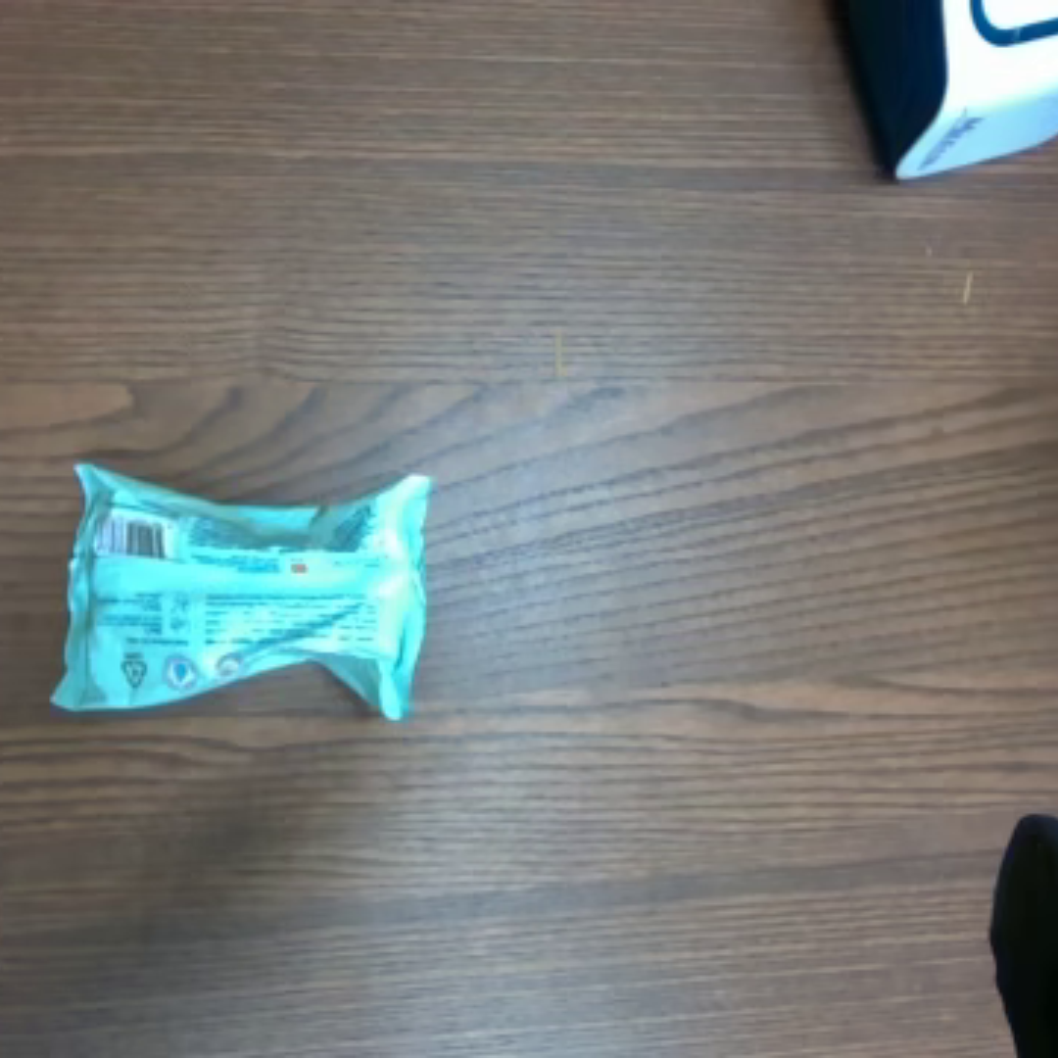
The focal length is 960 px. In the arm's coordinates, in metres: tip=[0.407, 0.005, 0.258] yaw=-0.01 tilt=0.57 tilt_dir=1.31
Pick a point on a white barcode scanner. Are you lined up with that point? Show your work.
White barcode scanner: at (985, 72)
Going straight down, the gripper lands at: (364, 696)
Gap right in the image ≈ 0.219 m
Gap up in the image ≈ 0.229 m
Image right, in the arm's axes = (cos(yaw), sin(yaw)) = (cos(-0.01), sin(-0.01)) = (1.000, -0.010)
Image up, in the arm's axes = (-sin(yaw), cos(yaw)) = (0.010, 1.000)
Move = gap right × image right + gap up × image up = 0.219 × (1.000, -0.010) + 0.229 × (0.010, 1.000) = (0.221, 0.227) m
Target = tip + move = (0.407, 0.005) + (0.221, 0.227) = (0.628, 0.232) m
Length of the move = √(0.221² + 0.227²) = 0.317 m
Lined up (within 0.02 m)? 0.317 ≥ 0.02, so no
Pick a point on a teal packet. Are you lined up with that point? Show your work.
Teal packet: at (221, 592)
Going straight down, the gripper lands at: (364, 696)
Gap right in the image ≈ -0.048 m
Gap up in the image ≈ 0.035 m
Image right, in the arm's axes = (cos(yaw), sin(yaw)) = (cos(-0.01), sin(-0.01)) = (1.000, -0.010)
Image up, in the arm's axes = (-sin(yaw), cos(yaw)) = (0.010, 1.000)
Move = gap right × image right + gap up × image up = -0.048 × (1.000, -0.010) + 0.035 × (0.010, 1.000) = (-0.048, 0.035) m
Target = tip + move = (0.407, 0.005) + (-0.048, 0.035) = (0.359, 0.040) m
Length of the move = √((-0.048)² + 0.035²) = 0.059 m
Lined up (within 0.02 m)? 0.059 ≥ 0.02, so no
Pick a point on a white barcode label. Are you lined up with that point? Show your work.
White barcode label: at (130, 533)
Going straight down, the gripper lands at: (364, 696)
Gap right in the image ≈ -0.080 m
Gap up in the image ≈ 0.054 m
Image right, in the arm's axes = (cos(yaw), sin(yaw)) = (cos(-0.01), sin(-0.01)) = (1.000, -0.010)
Image up, in the arm's axes = (-sin(yaw), cos(yaw)) = (0.010, 1.000)
Move = gap right × image right + gap up × image up = -0.080 × (1.000, -0.010) + 0.054 × (0.010, 1.000) = (-0.079, 0.055) m
Target = tip + move = (0.407, 0.005) + (-0.079, 0.055) = (0.328, 0.060) m
Length of the move = √((-0.079)² + 0.055²) = 0.096 m
Lined up (within 0.02 m)? 0.096 ≥ 0.02, so no
